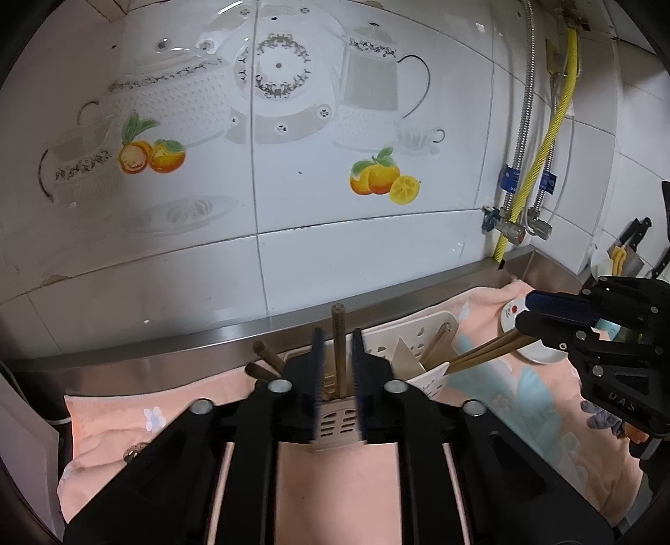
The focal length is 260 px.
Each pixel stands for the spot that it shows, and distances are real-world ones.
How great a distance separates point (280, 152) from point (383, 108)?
118mm

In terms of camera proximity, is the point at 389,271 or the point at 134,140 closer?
the point at 134,140

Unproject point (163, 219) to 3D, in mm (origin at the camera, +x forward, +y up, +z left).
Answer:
(196, 48, 160)

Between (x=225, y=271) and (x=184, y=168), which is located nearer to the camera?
(x=184, y=168)

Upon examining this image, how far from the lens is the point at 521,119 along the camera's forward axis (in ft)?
0.873

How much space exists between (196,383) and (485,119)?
535mm

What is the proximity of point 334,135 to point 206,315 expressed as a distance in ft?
0.782

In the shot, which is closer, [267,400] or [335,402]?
[267,400]

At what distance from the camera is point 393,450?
26.4 centimetres

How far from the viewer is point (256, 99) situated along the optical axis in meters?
0.178

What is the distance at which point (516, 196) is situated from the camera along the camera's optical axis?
396mm

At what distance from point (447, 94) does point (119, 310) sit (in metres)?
0.466

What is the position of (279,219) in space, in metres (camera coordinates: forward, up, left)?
(0.250, 0.052, 0.058)

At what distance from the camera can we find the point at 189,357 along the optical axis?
0.252 m

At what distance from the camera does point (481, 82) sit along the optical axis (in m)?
0.247

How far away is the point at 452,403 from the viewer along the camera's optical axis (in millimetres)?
321

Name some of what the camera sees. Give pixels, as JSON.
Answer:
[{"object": "cream slotted utensil holder", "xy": [423, 356]}]

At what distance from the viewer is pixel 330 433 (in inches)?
9.36
